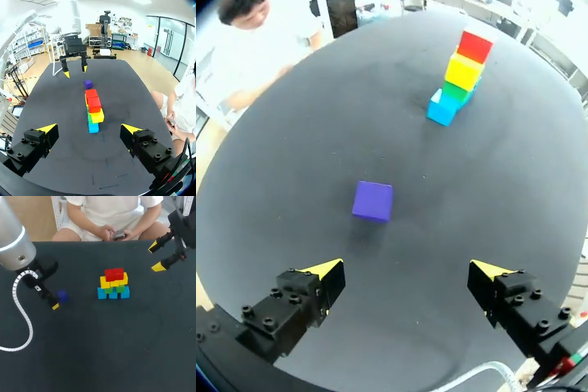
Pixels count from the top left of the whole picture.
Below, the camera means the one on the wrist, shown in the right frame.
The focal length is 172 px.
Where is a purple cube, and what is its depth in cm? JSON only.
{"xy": [371, 202], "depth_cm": 14.2}
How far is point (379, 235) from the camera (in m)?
0.17
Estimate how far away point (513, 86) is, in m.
0.24
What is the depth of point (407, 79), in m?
0.21
